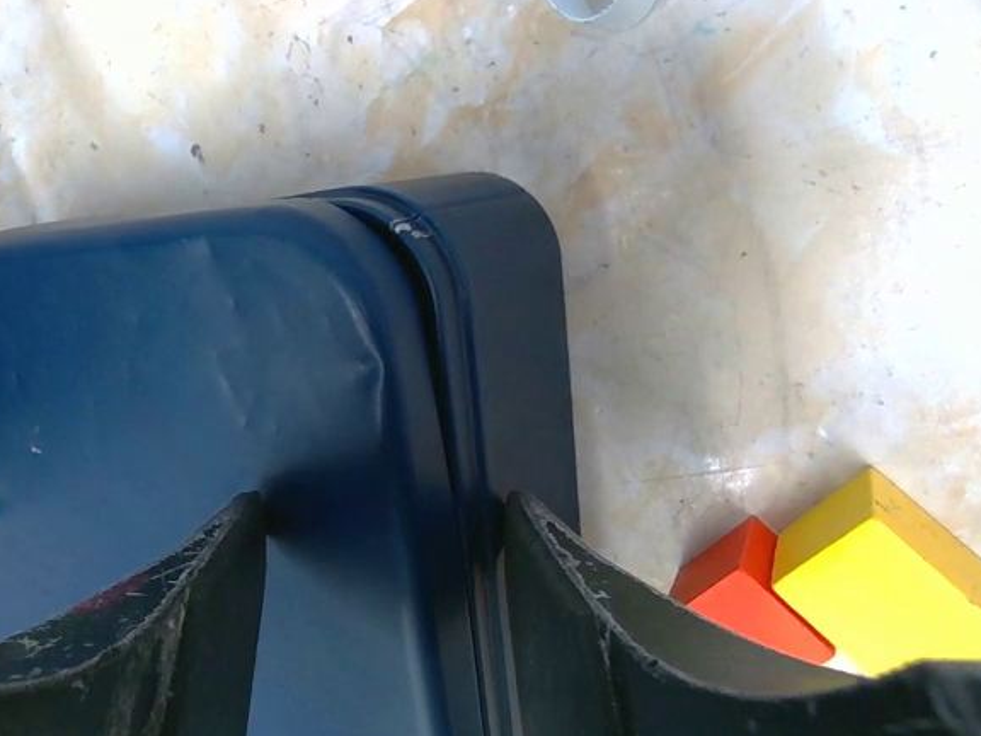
Scanning the photo from right to left, which object comes up first: the red block seen at x=724, y=578 or the yellow block seen at x=891, y=586?

the yellow block

A tool is carried from the yellow block seen at x=891, y=586 straight over to the red block seen at x=724, y=578. Does it head right or left in the picture?

left

